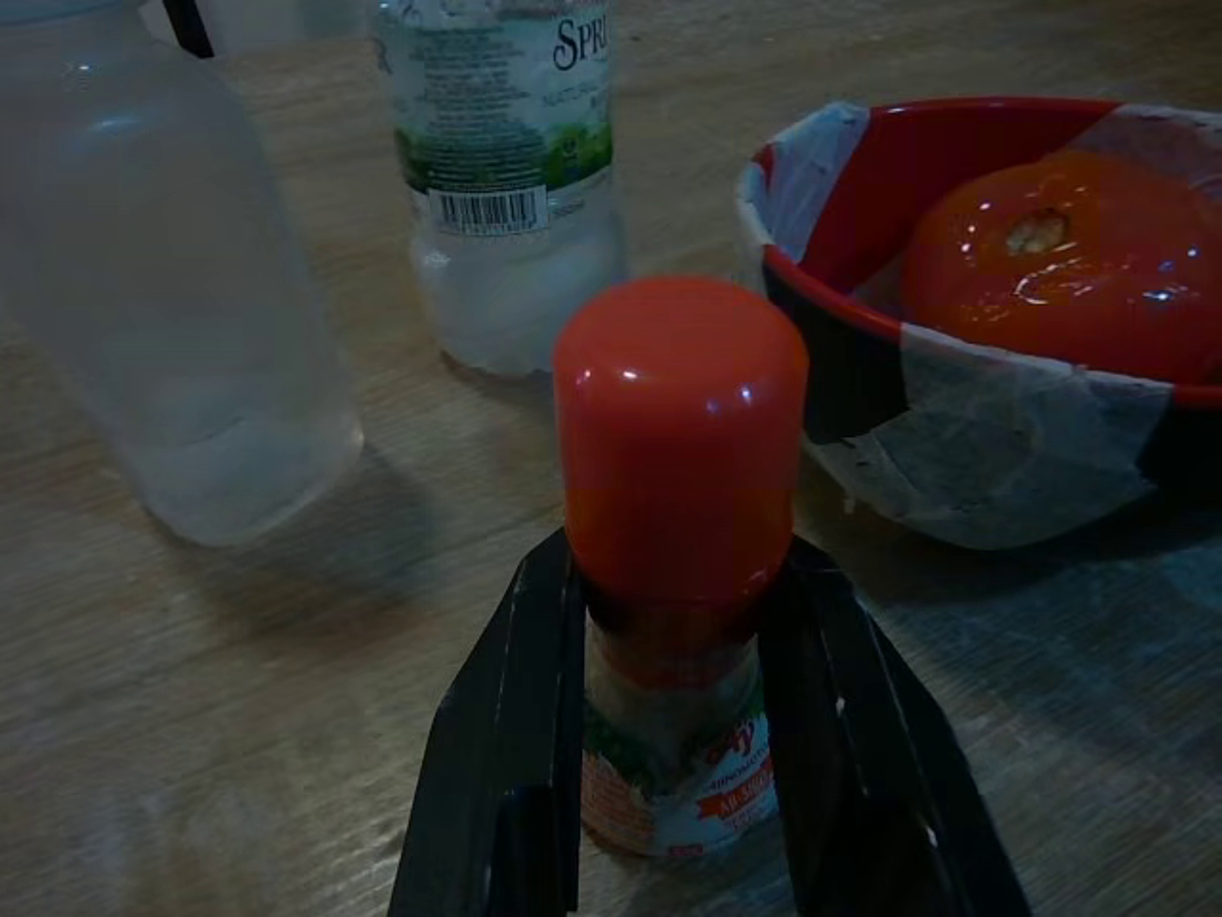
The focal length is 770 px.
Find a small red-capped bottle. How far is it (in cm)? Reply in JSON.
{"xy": [680, 371], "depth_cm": 7.1}
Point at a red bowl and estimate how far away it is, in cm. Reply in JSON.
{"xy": [833, 199], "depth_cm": 19.6}
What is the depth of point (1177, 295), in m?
0.152
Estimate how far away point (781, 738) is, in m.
0.084
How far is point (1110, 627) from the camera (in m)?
0.160
